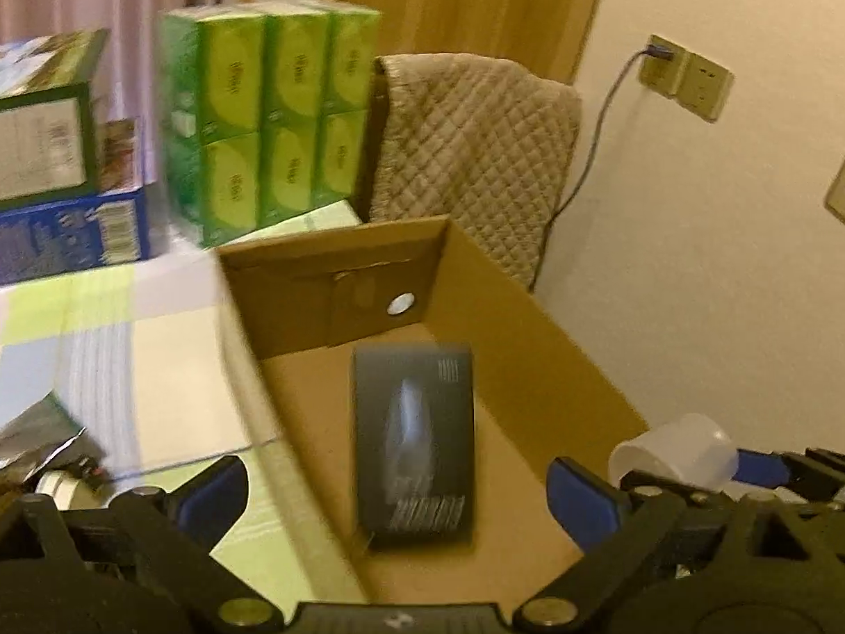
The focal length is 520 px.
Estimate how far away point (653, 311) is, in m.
0.830
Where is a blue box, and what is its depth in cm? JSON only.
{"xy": [120, 224], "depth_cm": 48.9}
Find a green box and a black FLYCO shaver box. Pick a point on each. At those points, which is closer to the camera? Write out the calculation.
Green box: at (351, 42), depth ≈ 54.0 cm
Black FLYCO shaver box: at (410, 504), depth ≈ 33.4 cm
Comparison: 33.4 < 54.0
Answer: black FLYCO shaver box
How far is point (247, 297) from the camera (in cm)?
40.8
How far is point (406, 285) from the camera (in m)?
0.489
